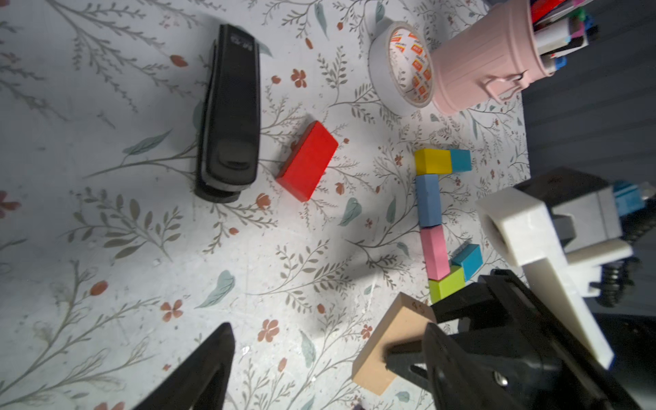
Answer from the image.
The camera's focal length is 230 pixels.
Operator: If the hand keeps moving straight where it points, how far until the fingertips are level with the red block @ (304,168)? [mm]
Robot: 115 millimeters
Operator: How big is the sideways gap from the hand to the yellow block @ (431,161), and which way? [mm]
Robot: right 131 millimeters
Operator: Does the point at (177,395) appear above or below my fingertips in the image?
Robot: below
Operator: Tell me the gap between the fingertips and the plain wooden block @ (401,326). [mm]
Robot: 77 millimeters
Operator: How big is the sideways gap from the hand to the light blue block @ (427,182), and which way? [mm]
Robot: right 123 millimeters
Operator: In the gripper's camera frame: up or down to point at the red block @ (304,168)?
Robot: up
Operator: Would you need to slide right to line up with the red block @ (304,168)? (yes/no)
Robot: no
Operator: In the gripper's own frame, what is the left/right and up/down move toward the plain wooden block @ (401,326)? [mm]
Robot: right 49 millimeters, down 46 millimeters
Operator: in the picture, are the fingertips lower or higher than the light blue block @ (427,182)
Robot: lower
